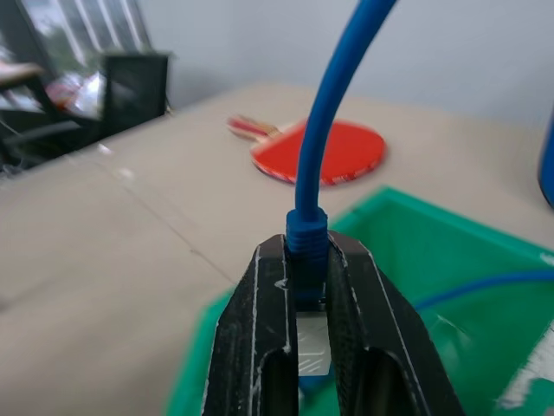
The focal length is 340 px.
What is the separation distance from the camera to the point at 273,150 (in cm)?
46.3

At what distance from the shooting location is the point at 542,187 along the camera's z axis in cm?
29.5

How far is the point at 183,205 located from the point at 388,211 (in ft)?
0.883

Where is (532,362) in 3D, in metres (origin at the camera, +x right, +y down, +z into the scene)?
(0.121, 0.072, 0.157)

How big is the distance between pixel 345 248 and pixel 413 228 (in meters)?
0.136

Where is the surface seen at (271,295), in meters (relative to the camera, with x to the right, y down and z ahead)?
(0.000, 0.017, 0.067)

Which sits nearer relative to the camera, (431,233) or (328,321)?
(328,321)

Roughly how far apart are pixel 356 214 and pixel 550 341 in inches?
4.19

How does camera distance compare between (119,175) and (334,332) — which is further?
(119,175)

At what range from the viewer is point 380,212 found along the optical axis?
0.651 ft

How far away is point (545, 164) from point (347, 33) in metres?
0.338

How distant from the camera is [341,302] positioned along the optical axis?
0.069 m

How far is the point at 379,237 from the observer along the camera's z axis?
20.0cm

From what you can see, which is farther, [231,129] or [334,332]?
[231,129]

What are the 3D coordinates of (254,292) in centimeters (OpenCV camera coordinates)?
(-0.3, 1.7, 6.8)

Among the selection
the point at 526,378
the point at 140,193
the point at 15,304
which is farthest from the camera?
the point at 140,193

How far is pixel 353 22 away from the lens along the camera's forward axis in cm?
6.4

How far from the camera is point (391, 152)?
42.8cm

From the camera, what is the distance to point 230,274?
292mm

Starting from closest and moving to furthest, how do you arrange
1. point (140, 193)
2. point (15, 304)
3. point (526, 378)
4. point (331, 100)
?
point (331, 100) < point (526, 378) < point (15, 304) < point (140, 193)

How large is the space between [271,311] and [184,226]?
32.1 cm

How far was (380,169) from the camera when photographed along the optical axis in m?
0.398

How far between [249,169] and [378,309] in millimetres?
401
